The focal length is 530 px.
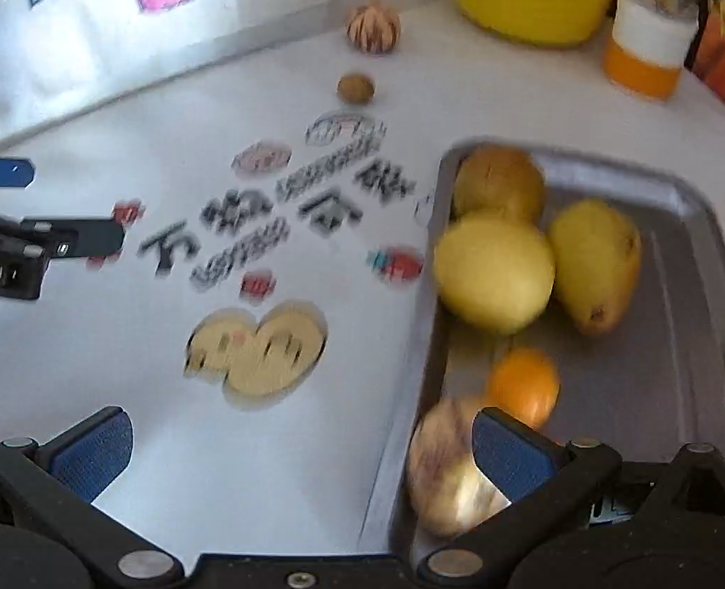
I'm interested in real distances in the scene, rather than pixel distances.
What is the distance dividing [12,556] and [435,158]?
343 millimetres

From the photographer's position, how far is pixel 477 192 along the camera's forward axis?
0.277 meters

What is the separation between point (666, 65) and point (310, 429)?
0.439 m

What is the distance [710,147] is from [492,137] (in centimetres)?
22.8

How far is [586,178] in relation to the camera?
335 mm

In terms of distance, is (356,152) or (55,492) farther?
(356,152)

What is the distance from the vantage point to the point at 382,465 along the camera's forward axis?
211 mm

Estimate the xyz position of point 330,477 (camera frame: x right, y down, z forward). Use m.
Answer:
(-0.013, 0.078, 0.216)

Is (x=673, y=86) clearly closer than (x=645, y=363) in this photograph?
No

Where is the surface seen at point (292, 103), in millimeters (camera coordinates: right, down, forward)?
(-52, -148, 387)

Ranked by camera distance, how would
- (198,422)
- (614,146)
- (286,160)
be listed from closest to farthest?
1. (198,422)
2. (286,160)
3. (614,146)

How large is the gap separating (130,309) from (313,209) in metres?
0.124

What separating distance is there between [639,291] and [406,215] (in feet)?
0.489

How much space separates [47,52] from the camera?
0.304 meters

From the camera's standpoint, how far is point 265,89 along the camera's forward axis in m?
0.398

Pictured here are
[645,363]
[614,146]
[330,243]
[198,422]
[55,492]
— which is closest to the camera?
[55,492]

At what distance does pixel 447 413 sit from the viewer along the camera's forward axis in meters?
0.195

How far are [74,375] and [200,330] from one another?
0.230 ft

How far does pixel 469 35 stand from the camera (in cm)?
48.3

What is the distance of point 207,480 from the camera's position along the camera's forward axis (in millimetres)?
211

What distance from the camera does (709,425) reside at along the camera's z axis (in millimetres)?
223

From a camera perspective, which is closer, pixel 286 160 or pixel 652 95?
pixel 286 160

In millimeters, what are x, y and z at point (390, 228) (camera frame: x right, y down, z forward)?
(17, -39, 309)
